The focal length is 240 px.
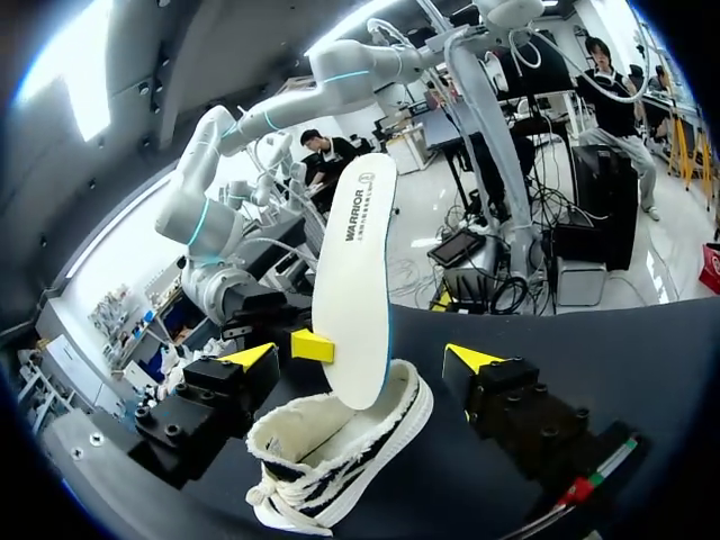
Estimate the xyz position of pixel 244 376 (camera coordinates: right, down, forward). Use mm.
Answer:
(-49, 46, 82)

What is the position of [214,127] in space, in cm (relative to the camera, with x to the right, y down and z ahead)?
(-35.4, -32.8, 41.9)

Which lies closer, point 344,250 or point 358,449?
point 358,449

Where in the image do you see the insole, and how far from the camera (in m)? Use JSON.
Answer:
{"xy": [353, 271], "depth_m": 0.203}

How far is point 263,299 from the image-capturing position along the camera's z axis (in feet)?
0.900

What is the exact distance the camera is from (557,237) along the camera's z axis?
0.759 metres

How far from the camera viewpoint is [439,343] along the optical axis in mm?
282

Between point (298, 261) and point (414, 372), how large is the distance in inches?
81.44

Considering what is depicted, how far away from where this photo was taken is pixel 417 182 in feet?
11.153

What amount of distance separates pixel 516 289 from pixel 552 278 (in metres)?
0.197

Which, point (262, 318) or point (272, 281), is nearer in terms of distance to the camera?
point (262, 318)

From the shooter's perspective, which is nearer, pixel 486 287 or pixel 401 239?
pixel 486 287

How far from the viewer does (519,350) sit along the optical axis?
0.211 metres

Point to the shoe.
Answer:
(338, 449)

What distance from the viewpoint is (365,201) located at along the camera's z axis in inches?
8.44

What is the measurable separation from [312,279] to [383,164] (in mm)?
1719

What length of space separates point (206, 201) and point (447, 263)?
963mm

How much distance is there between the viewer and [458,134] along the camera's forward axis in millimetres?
1071

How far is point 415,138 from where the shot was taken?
11.993 ft
